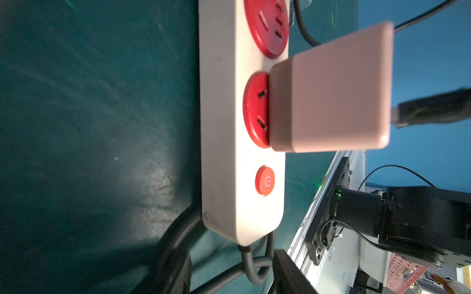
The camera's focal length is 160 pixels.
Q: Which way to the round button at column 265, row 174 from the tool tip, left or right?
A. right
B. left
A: A
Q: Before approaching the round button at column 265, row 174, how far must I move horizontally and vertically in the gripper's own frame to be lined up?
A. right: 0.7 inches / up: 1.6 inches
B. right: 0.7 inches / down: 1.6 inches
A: A
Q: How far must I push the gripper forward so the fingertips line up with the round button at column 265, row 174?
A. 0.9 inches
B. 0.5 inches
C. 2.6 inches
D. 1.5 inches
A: B
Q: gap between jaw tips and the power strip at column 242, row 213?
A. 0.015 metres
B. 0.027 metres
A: B
